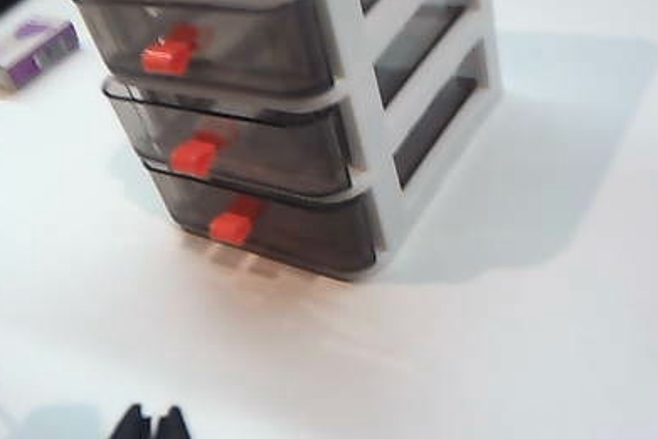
Prompt: tcp to the drawer located at x=288, y=152 along the approach axis, how far
a) 90.5 centimeters b) 34.5 centimeters c) 55.9 centimeters d) 21.3 centimeters
Response: d

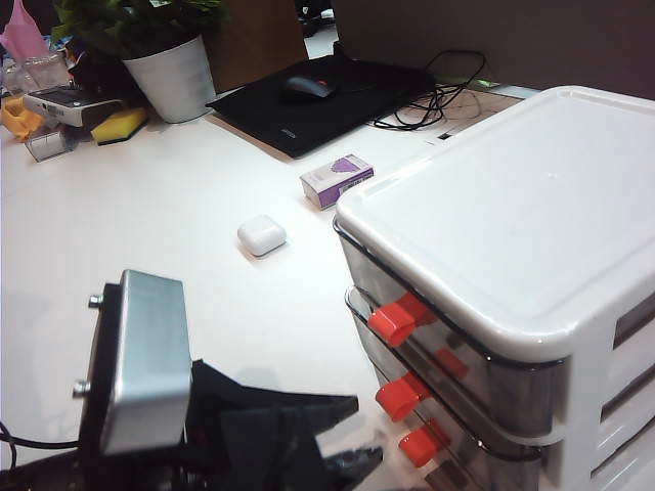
Prompt: tcp to the drawer located at x=519, y=394 along the approach axis, how far
a) 8.4 centimeters b) 4.8 centimeters
Response: b

